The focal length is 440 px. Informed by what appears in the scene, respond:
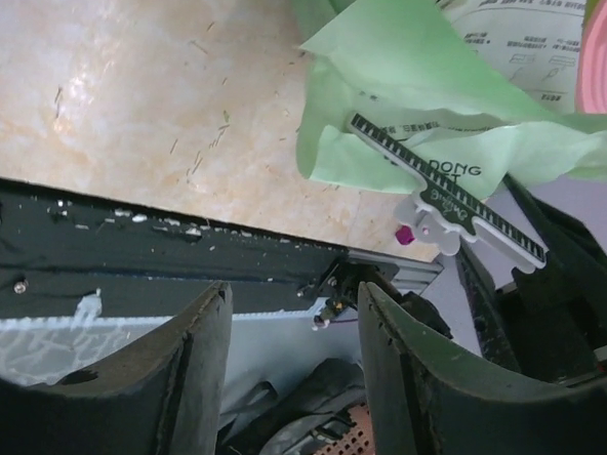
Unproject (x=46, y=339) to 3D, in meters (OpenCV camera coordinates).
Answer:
(-0.222, 0.097, 0.373)

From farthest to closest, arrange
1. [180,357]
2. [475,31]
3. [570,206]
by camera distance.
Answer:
[570,206] > [475,31] > [180,357]

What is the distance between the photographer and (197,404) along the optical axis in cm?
9.3

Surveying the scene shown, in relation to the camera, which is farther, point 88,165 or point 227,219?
point 227,219

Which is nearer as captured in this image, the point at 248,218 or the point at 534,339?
the point at 534,339

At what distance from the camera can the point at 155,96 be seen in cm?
29.5

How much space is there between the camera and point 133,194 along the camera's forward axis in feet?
1.108

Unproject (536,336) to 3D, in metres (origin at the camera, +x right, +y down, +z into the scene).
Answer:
(0.152, 0.071, 0.290)

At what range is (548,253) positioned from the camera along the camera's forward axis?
29.8 cm

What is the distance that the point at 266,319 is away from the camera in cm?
60.0

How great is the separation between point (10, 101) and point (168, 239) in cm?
17.4

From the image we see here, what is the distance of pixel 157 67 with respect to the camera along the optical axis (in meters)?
0.282

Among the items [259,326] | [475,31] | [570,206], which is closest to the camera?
[475,31]

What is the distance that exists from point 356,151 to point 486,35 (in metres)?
0.118

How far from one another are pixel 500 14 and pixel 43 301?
15.03 inches

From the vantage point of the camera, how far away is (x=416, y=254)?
79.3 centimetres

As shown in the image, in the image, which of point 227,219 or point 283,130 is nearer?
point 283,130

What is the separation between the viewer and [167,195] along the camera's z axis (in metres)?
0.359

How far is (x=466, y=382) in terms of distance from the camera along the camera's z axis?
0.220ft

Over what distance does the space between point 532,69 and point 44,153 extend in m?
0.325

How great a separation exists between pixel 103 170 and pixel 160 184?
0.049 m

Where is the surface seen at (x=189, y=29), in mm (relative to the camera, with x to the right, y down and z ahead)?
(-72, -125, 278)

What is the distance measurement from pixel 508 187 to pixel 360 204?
26.6 centimetres
